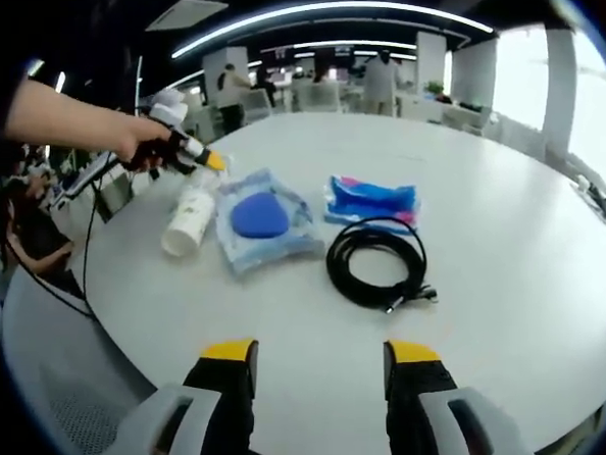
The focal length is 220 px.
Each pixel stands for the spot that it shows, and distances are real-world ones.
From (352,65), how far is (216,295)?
3.41 meters

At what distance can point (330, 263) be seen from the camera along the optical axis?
0.22 m

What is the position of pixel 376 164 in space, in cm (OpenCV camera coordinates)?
(15.6, -13.6, 42.8)

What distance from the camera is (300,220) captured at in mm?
281

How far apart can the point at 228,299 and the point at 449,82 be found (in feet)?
20.01

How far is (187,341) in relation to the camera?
16.9 cm

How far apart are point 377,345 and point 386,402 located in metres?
0.05

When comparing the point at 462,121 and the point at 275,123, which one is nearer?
the point at 275,123

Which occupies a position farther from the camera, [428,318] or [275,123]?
[275,123]

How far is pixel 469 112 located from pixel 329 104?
2146 millimetres

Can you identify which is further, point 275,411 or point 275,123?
point 275,123

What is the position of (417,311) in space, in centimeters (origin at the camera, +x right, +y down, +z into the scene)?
(10.8, 7.9, 17.2)

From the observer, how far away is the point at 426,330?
156mm

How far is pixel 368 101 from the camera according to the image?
236.5cm

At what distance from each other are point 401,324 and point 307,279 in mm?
105

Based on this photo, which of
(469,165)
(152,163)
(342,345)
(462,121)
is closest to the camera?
(342,345)

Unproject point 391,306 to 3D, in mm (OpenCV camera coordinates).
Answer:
(74, 66, 162)

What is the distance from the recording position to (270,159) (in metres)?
0.49

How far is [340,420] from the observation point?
10.8 cm

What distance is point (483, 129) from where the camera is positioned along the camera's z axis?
1.82m

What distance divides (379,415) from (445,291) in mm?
142

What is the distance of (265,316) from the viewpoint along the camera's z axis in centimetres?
18.9

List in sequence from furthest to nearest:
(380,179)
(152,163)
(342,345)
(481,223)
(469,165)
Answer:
1. (469,165)
2. (380,179)
3. (152,163)
4. (481,223)
5. (342,345)
